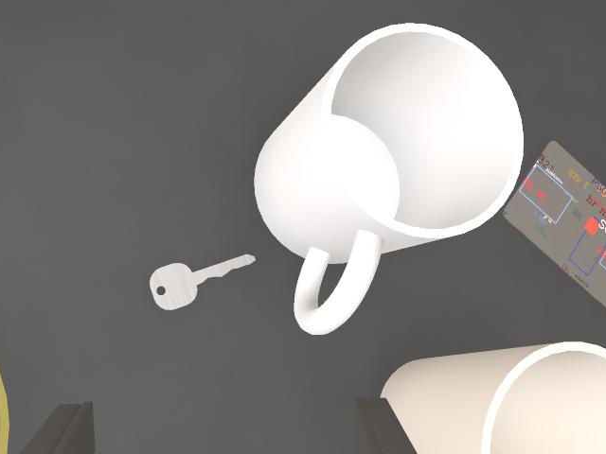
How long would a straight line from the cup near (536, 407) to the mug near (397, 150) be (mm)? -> 129
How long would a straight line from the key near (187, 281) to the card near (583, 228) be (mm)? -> 211
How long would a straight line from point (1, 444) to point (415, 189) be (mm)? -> 201
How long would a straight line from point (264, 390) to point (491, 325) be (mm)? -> 120
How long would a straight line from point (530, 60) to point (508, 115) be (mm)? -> 143
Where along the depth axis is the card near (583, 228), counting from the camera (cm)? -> 35.4
